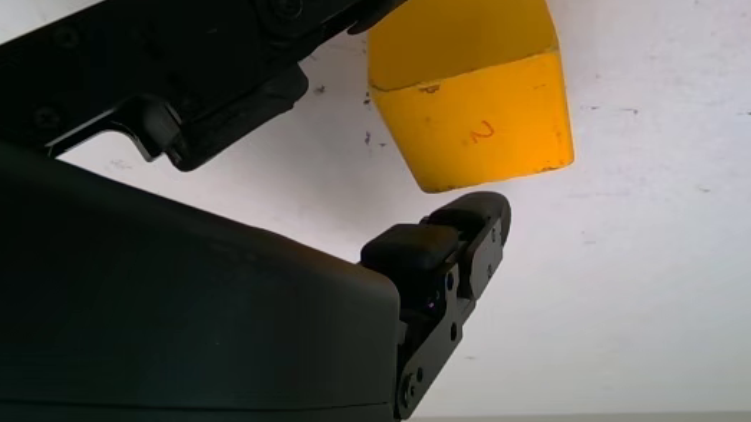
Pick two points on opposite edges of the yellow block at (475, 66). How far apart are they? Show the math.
Real size ≈ 4.5 cm
Endpoints: (370, 88), (558, 50)
Size in pixels = sqrt((558 - 370)^2 + (88 - 50)^2) = 192 px
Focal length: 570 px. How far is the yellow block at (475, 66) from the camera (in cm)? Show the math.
Depth = focal length * real size / size in pixels = 570 * 4.5 / 192 = 13.4 cm
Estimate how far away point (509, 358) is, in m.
0.440
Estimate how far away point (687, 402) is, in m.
0.556
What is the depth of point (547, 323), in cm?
38.7
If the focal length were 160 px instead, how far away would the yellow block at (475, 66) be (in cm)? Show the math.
Depth = focal length * real size / size in pixels = 160 * 4.5 / 192 = 3.8 cm
